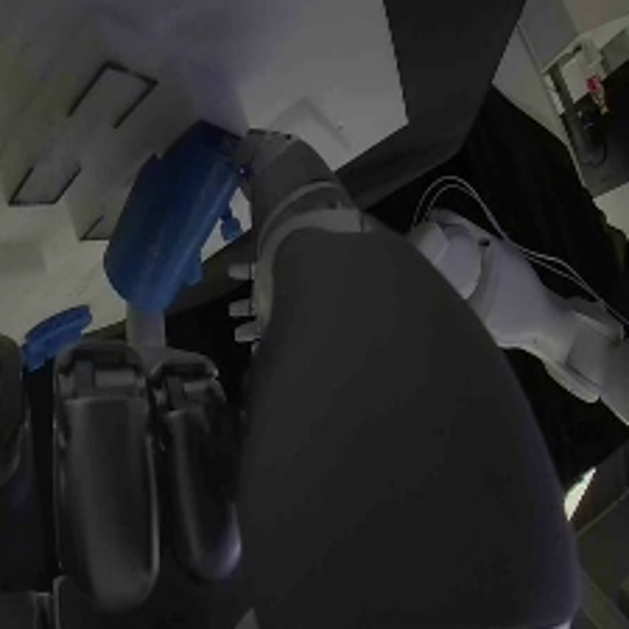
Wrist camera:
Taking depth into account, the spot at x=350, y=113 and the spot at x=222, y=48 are 0.12 m apart.
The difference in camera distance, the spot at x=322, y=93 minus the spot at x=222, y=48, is 0.06 m.
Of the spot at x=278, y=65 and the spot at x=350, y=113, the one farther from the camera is the spot at x=350, y=113.
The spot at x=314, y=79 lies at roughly 0.15 m from the camera.
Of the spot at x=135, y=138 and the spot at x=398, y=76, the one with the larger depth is the spot at x=398, y=76.
